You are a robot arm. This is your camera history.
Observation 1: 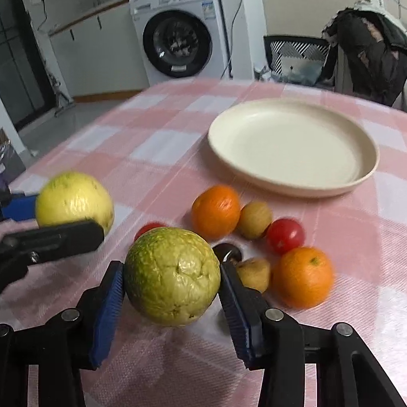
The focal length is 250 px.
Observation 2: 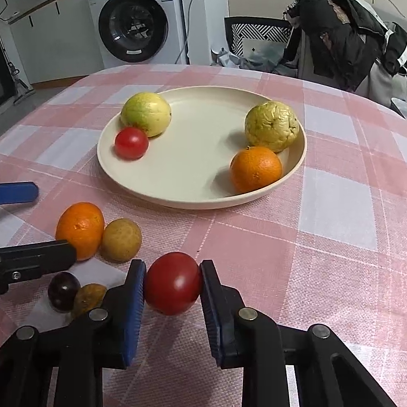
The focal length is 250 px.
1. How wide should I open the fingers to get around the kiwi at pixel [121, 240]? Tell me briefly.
Best guess: 0.026 m.
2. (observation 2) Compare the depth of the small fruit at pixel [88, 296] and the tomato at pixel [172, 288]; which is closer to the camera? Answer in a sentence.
The closer one is the tomato.
